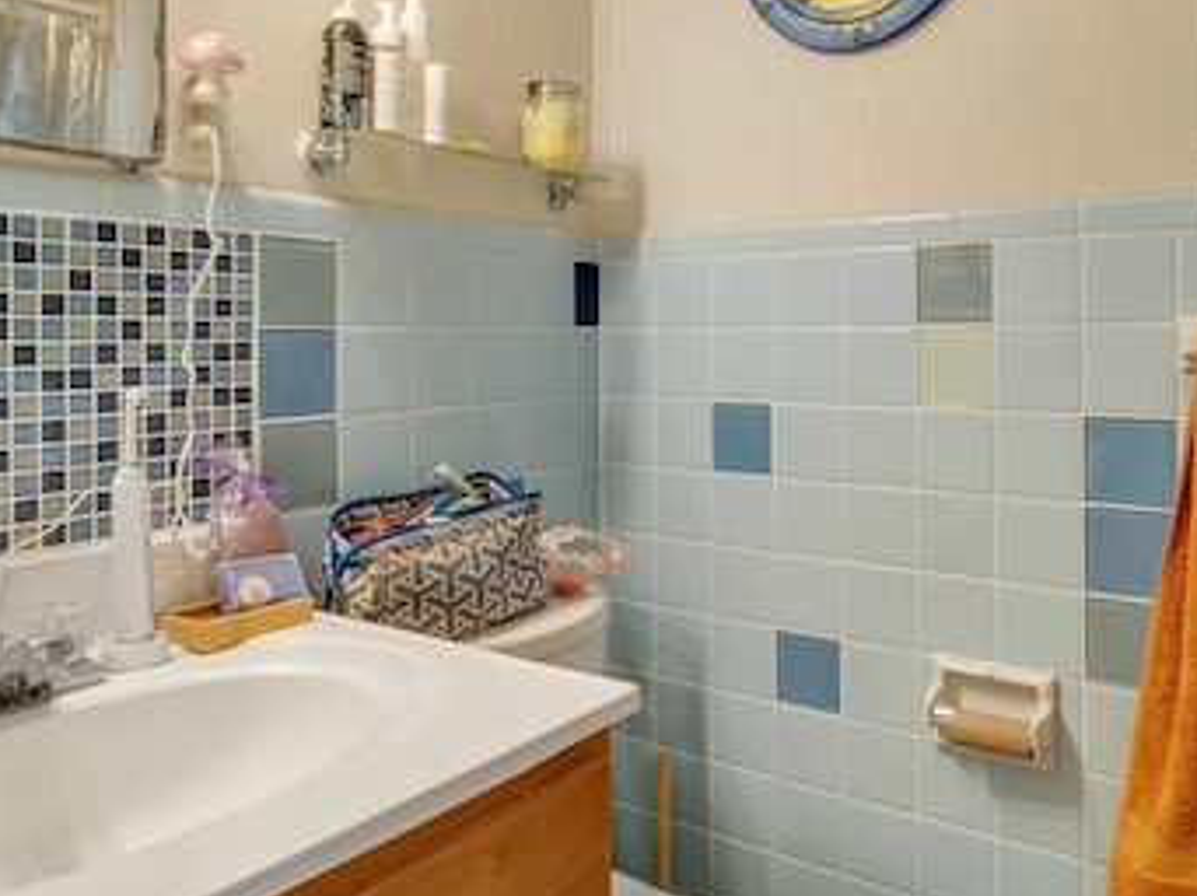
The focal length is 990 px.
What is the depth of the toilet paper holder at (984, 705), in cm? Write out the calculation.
Edges: (925, 700), (1057, 722)
Actual size ≈ 16.1 cm
Size in pixels = √((1057 − 925)² + (722 − 700)²) = 134 px
Distance from the camera = focal length × actual size / size in pixels = 990 × 16.1 / 134 = 118.9 cm
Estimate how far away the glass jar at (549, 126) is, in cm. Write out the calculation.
Edges: (554, 79), (554, 171)
Actual size ≈ 13.0 cm
Size in pixels = 171 − 79 = 92 px
Distance from the camera = focal length × actual size / size in pixels = 990 × 13.0 / 92 = 139.9 cm
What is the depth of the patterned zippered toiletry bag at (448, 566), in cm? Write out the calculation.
Edges: (322, 566), (547, 568)
Actual size ≈ 26.0 cm
Size in pixels = √((547 − 322)² + (568 − 566)²) = 225 px
Distance from the camera = focal length × actual size / size in pixels = 990 × 26.0 / 225 = 114.4 cm
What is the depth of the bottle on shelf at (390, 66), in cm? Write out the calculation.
Edges: (386, 0), (390, 134)
Actual size ≈ 16.2 cm
Size in pixels = √((390 − 386)² + (134 − 0)²) = 134 px
Distance from the camera = focal length × actual size / size in pixels = 990 × 16.2 / 134 = 119.7 cm
